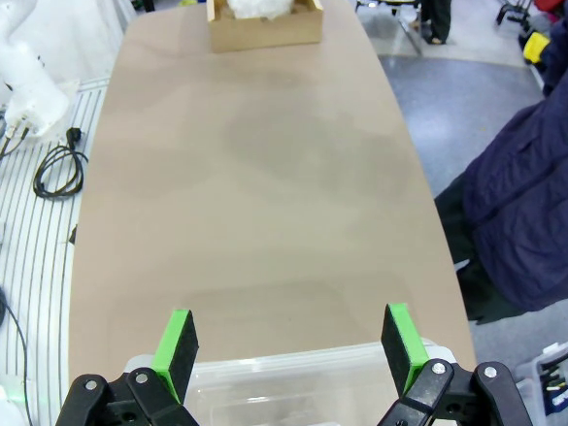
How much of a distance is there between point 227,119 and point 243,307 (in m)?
0.340

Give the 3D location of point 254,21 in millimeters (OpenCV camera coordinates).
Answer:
(-61, -398, 663)

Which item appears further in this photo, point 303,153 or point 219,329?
point 303,153

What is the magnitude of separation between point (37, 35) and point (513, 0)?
14.240 feet

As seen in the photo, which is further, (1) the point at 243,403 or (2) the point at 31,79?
(2) the point at 31,79

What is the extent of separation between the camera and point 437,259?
1.652 feet

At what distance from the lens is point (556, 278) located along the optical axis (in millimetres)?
473

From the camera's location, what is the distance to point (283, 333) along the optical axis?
0.457 metres

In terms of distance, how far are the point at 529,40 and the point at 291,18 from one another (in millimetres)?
2656

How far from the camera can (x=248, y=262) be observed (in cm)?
50.3

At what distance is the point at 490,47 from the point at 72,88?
2.840m

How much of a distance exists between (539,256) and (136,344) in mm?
647

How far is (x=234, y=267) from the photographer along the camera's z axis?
500 millimetres

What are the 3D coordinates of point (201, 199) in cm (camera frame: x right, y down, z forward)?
(-13.1, -2.2, 55.1)

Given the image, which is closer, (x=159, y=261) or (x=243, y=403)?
(x=243, y=403)

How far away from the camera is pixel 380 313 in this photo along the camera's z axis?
18.42 inches

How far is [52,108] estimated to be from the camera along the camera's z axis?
775mm

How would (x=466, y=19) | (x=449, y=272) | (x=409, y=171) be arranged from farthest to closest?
(x=466, y=19), (x=409, y=171), (x=449, y=272)

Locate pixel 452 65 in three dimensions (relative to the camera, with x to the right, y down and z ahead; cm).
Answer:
(115.5, -101.2, 209.1)

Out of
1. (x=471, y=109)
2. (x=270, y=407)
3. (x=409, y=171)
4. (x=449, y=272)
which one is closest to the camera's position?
(x=270, y=407)

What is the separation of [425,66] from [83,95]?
2.014 metres

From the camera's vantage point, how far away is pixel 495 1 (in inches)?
107.80

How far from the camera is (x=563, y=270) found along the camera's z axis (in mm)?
454
